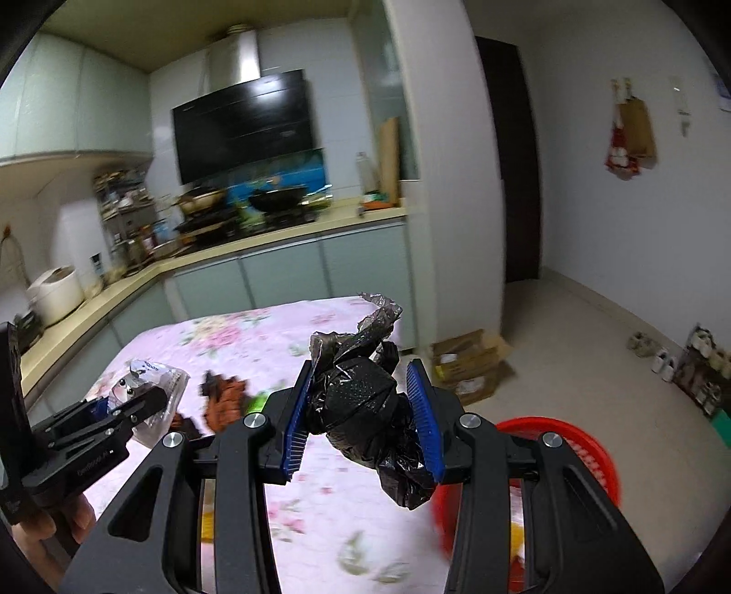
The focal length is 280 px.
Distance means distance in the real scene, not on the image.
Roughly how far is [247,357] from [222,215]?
105.1 cm

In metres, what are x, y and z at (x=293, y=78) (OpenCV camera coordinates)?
(-0.387, -1.249, 1.189)

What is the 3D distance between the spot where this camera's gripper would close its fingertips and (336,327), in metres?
0.386

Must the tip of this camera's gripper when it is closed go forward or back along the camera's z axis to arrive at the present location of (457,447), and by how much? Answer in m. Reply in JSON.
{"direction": "back", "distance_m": 0.061}

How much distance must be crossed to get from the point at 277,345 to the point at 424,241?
2.437ft

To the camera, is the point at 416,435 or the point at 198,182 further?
the point at 198,182

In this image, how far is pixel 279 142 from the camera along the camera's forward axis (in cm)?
135.2

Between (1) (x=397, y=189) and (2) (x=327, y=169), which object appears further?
(2) (x=327, y=169)

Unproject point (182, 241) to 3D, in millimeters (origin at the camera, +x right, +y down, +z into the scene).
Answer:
(-1114, -363, 1457)

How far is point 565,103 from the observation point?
119.6 cm

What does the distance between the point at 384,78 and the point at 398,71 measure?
253 millimetres

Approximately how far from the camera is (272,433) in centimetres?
7.5

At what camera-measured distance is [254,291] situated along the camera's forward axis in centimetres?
120.8

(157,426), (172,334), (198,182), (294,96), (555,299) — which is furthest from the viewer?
(555,299)

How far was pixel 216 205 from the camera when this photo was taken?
1.249 m

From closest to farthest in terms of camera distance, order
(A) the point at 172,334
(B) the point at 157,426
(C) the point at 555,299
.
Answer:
(B) the point at 157,426
(A) the point at 172,334
(C) the point at 555,299

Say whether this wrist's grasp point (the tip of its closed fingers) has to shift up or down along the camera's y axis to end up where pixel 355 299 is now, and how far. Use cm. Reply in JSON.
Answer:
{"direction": "up", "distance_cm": 3.7}

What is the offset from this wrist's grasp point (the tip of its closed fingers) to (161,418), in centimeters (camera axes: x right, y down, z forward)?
(-14.7, 4.9, 2.2)

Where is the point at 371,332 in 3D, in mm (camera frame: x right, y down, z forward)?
(4, 15, 128)

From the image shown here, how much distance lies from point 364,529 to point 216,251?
1212 mm

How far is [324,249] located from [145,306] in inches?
33.27

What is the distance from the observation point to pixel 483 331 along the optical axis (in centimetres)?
115.3

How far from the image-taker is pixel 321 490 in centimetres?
22.1

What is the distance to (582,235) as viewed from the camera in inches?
60.87

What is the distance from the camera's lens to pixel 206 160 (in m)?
1.301

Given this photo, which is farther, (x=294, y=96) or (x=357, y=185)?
(x=357, y=185)

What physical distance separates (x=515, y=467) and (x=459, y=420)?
0.024 m
